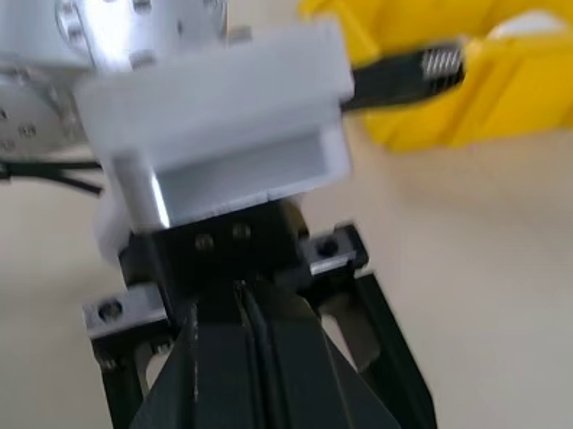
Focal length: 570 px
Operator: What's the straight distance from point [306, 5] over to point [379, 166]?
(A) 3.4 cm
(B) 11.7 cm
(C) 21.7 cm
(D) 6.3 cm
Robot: B
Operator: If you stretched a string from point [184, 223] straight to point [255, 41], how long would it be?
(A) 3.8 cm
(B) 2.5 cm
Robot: A
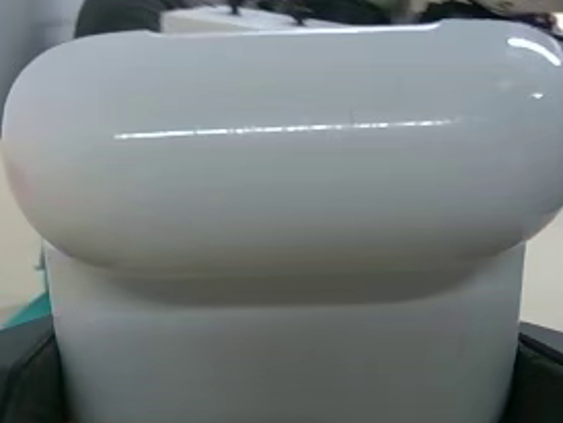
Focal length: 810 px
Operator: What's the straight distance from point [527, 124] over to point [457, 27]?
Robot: 1.4 cm
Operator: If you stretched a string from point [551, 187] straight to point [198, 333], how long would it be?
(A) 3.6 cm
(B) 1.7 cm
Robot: A
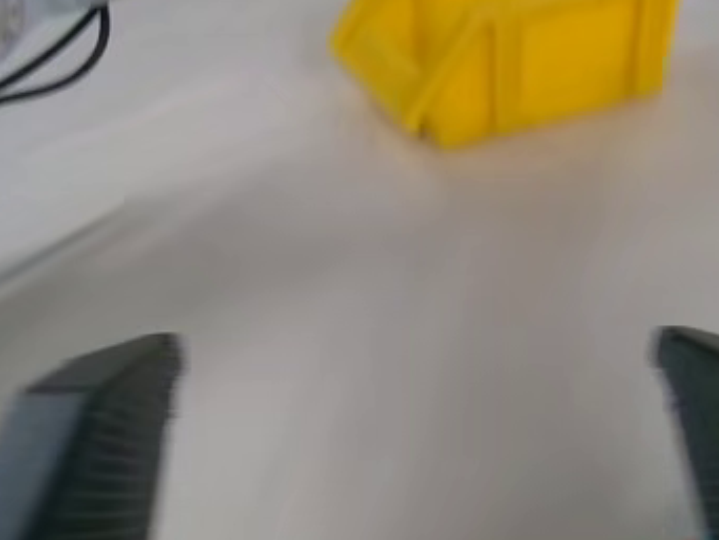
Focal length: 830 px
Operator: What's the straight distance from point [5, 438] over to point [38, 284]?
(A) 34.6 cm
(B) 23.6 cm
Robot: A
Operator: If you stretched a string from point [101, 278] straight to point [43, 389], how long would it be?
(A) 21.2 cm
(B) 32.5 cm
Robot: B
